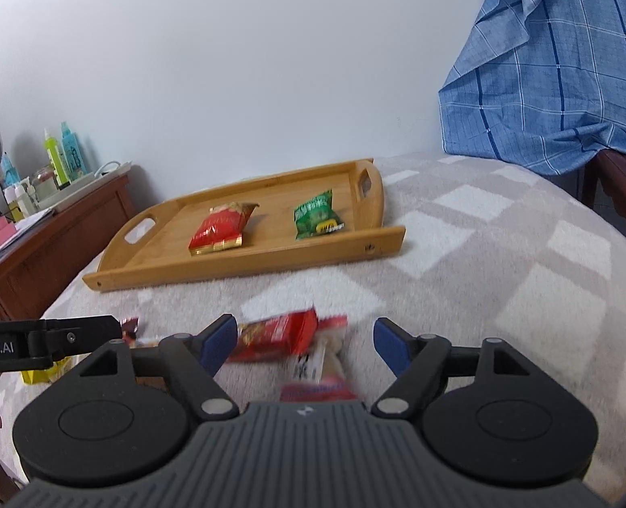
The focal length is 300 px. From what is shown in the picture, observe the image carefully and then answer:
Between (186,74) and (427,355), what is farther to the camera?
(186,74)

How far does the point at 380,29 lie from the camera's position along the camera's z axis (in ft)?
1.69

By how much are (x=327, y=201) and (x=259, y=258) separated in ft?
0.28

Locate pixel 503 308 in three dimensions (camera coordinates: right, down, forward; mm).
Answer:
(137, 40, 184)

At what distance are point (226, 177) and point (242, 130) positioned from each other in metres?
0.13

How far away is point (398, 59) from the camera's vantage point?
0.55m

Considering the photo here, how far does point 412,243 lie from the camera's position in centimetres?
27.1

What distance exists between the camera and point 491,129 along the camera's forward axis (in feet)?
1.60

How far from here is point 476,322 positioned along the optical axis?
18.1cm

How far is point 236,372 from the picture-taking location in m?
0.19

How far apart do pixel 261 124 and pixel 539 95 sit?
0.66 metres

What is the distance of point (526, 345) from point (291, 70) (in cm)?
66.2

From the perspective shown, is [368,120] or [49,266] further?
[368,120]

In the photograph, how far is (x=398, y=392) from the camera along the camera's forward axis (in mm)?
63

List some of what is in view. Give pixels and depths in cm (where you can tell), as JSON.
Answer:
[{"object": "green snack packet", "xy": [316, 214], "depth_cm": 28.5}, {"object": "wooden tray", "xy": [269, 256], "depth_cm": 26.3}, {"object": "red snack packet", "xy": [220, 228], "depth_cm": 29.9}, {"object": "blue checked cloth", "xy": [552, 79]}, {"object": "wooden bedside cabinet", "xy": [47, 241], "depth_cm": 40.6}, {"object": "grey-and-white blanket", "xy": [491, 272], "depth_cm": 21.6}]

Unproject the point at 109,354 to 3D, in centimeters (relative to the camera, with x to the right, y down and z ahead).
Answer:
(-6.1, 3.1, 7.3)

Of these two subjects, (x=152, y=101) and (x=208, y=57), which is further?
(x=152, y=101)

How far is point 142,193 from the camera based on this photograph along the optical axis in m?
0.76
